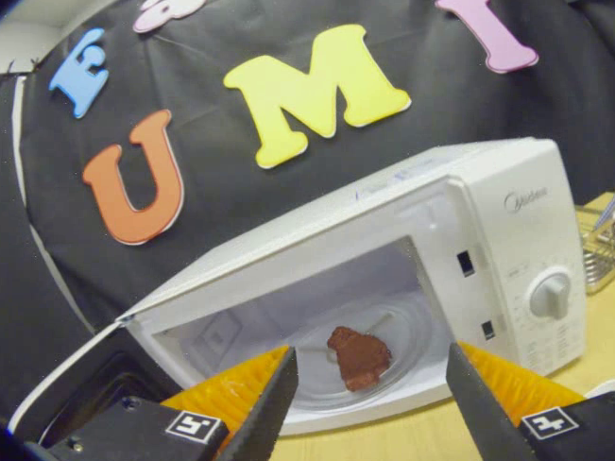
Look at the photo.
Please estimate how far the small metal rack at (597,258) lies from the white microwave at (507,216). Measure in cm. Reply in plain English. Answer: I'd say 29.6 centimetres.
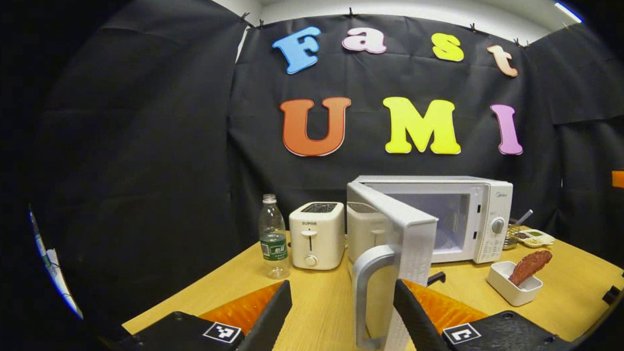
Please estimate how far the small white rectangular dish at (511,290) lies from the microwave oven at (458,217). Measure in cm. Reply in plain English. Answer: I'd say 25.6 centimetres.
